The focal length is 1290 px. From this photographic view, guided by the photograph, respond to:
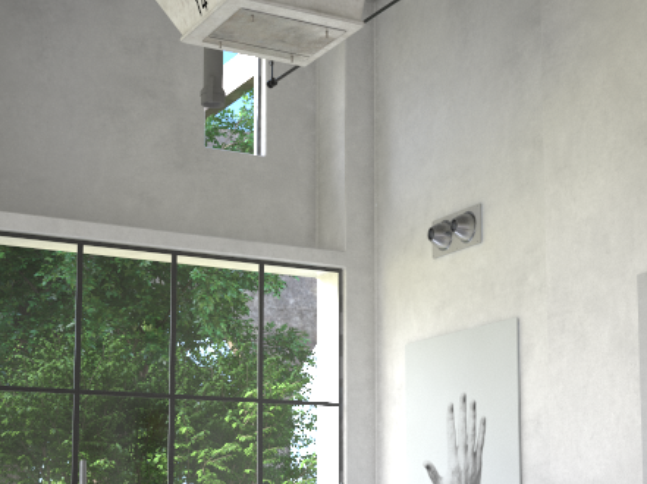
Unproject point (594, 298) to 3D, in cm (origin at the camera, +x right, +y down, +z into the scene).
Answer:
(256, 53, 1205)

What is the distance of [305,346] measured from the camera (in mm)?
39614

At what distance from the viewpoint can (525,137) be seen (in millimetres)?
14134

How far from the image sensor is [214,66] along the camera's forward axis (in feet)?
40.5

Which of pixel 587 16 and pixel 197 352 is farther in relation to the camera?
pixel 197 352

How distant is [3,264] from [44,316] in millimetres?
1633

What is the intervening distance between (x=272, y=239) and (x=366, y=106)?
2148 mm

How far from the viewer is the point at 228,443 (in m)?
33.3

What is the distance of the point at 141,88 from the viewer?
54.6 feet

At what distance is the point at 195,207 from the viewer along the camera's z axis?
16.7 m

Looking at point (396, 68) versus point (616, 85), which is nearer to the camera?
point (616, 85)

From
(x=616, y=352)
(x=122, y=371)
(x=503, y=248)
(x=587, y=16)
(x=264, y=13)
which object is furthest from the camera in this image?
(x=122, y=371)

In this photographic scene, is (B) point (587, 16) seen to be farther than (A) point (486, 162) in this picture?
No

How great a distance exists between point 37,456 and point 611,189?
19816 mm

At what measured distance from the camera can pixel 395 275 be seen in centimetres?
1633

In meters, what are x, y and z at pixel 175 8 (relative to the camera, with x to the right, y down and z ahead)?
(-1.27, -2.00, 11.52)

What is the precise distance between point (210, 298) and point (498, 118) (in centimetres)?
2216

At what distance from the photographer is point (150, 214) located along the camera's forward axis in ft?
53.7

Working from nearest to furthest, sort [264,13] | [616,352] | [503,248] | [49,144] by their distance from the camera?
[264,13] < [616,352] < [503,248] < [49,144]

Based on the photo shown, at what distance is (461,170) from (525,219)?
4.93 feet

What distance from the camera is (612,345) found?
11740mm

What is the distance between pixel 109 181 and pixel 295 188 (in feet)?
8.38

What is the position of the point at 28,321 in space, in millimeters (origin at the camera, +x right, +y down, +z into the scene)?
(-7427, 2057, 33052)
